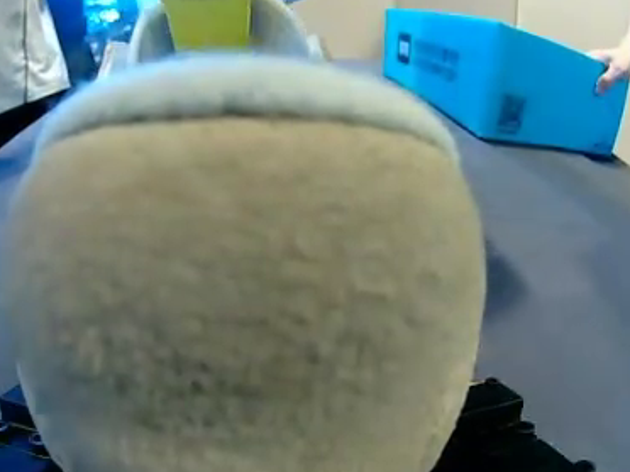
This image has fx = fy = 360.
### Assess if the point at 0,242 is at a larger distance from the camera than the point at 375,220.
yes

### How much distance separates the camera from the point at 497,178? Measure in metres.
0.299 meters

### Which is closer to where the photo was taken from, the point at 361,51 or the point at 12,71?
the point at 12,71

### Give an estimate of the distance between the point at 497,178 and the point at 464,0. Measure in metres.
2.056 meters

### Which is farther out, the point at 197,237 or the point at 464,0?
the point at 464,0

### need distance the point at 375,220 to the point at 12,71
Measure in metres.
1.074 meters

